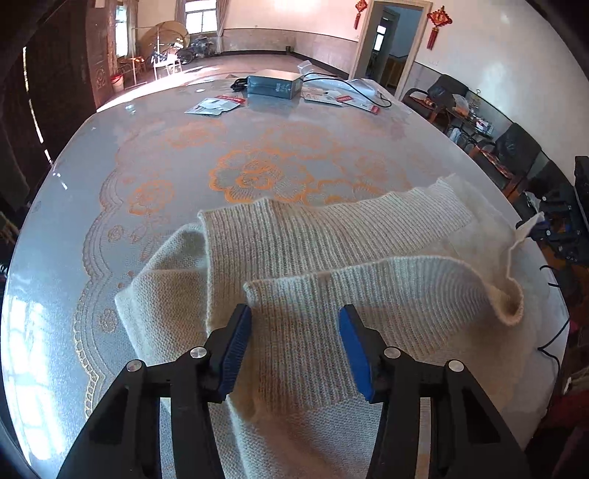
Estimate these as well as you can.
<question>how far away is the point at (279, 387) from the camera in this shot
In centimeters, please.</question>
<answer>That's 10.9 centimeters.</answer>
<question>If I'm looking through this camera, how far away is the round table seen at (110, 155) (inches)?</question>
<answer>It's 9.6 inches away.</answer>
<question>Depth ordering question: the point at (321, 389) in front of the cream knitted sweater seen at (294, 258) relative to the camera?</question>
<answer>yes</answer>
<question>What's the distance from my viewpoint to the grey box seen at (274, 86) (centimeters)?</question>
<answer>37.8 centimeters, roughly.</answer>
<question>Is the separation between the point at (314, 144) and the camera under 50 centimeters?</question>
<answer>yes</answer>
